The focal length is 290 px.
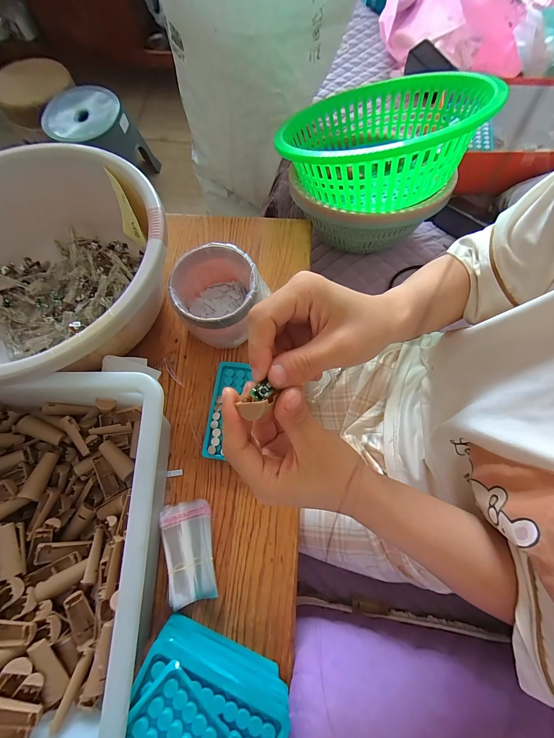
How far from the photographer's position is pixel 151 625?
0.334 m

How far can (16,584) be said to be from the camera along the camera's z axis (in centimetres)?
27.3

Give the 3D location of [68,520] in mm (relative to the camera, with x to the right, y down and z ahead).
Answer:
(-232, 169, 320)

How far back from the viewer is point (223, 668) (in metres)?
0.259

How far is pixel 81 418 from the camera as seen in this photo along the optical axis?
13.84 inches

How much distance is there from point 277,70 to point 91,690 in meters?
0.902

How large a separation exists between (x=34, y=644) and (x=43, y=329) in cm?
36.6

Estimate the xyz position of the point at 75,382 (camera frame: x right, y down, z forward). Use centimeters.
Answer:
(-20.9, 1.4, 30.0)

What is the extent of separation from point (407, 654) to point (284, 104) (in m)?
0.950

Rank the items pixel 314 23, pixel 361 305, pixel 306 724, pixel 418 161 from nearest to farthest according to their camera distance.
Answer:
pixel 361 305, pixel 306 724, pixel 418 161, pixel 314 23

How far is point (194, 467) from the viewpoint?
0.385m

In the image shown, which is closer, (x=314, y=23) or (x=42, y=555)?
(x=42, y=555)

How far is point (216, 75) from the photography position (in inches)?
21.95

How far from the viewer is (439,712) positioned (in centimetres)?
27.6

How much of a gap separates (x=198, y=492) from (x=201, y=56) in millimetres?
772

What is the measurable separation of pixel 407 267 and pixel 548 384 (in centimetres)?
41.0

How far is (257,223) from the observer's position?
19.76 inches

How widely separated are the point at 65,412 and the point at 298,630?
1.311ft

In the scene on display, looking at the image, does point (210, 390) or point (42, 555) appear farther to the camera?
point (210, 390)

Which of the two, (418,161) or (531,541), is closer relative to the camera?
(531,541)

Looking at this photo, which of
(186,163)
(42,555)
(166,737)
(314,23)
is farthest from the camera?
(186,163)

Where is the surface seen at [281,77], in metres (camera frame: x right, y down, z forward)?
(0.009, -0.565, 0.557)

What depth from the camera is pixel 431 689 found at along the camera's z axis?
29.9 centimetres
